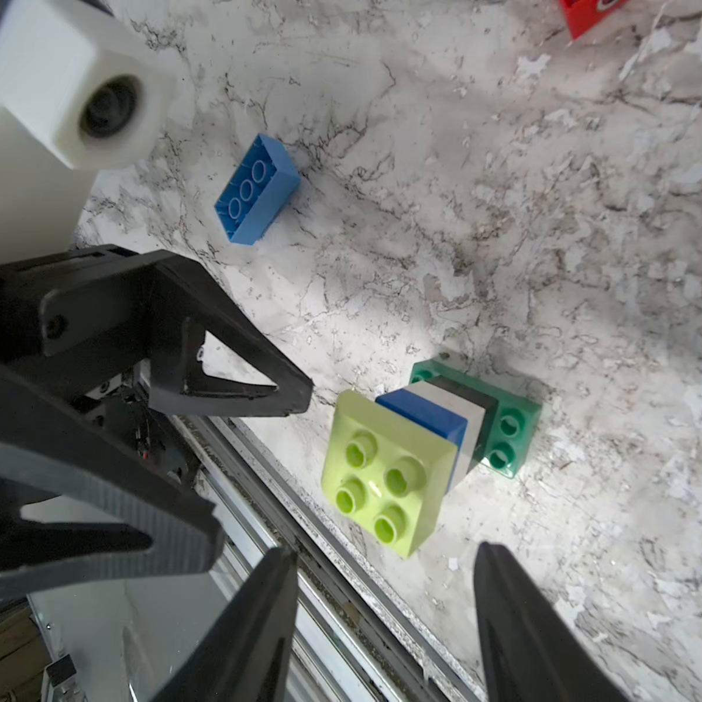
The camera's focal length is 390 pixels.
the small green brick located at <390, 461> alignment move from the gripper's centerline	Right 0.1 inches; up 0.2 inches
the small green brick located at <390, 461> along-axis offset from the gripper tips	1.2 inches
